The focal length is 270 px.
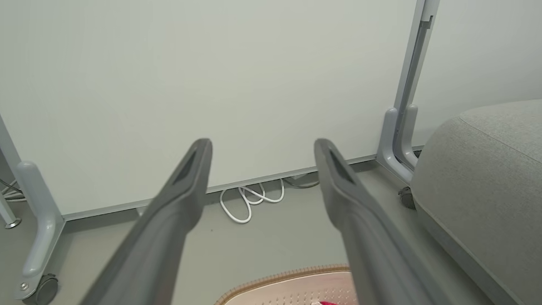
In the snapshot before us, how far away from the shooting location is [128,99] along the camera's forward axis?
0.585 m

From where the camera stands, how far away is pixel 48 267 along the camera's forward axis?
65.5cm

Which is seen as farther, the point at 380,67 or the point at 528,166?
the point at 380,67

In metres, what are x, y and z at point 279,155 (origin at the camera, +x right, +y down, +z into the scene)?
(0.023, 0.008, 0.786)

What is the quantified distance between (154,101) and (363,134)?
603mm

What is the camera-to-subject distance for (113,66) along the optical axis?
0.541 meters

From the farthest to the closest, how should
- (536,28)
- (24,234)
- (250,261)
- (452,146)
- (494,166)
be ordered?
(536,28) > (24,234) > (250,261) > (452,146) > (494,166)

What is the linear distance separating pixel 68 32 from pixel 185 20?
0.218m

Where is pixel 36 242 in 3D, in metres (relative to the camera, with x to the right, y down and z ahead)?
(-0.532, 0.205, 0.616)

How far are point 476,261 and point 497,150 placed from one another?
0.720 ft

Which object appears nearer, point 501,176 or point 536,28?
point 501,176

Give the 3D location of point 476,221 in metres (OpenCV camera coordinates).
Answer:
(0.386, 0.129, 0.512)

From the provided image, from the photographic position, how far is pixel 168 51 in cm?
55.7

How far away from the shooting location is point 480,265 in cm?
52.1

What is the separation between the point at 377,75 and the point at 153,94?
23.06 inches

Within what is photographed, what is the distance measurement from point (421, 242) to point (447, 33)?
582 mm

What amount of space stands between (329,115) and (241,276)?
1.530 ft

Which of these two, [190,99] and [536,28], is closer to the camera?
[190,99]

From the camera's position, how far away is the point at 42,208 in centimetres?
64.0

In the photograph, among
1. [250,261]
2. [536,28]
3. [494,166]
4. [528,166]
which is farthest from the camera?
[536,28]

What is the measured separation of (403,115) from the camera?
0.864m

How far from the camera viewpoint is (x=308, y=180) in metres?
0.923

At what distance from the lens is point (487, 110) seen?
22.05 inches
